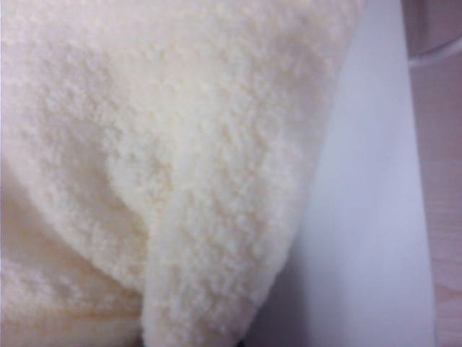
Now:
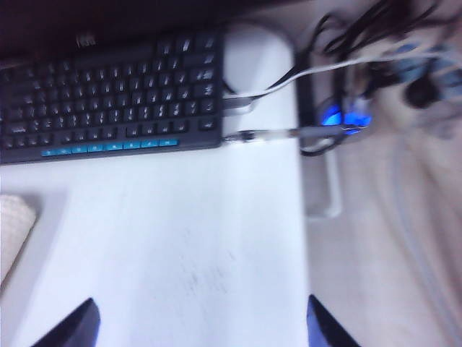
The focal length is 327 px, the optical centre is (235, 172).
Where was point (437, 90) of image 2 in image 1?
out of view
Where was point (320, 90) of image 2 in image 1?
out of view
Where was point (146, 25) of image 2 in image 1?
out of view
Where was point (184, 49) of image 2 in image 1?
out of view
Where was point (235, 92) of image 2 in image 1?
out of view
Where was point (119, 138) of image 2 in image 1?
out of view
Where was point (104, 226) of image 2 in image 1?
out of view
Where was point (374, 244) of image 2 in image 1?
out of view
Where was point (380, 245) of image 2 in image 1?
out of view
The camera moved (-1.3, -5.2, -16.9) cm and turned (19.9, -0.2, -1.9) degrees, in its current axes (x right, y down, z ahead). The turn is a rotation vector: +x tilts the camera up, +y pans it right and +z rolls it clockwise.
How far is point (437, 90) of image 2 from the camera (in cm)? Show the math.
Match in image 1: out of view, so can't triangulate
Depth by eye: about 32.7 cm
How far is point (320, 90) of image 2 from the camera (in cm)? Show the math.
Match in image 1: out of view, so can't triangulate
Depth by eye: about 40.1 cm
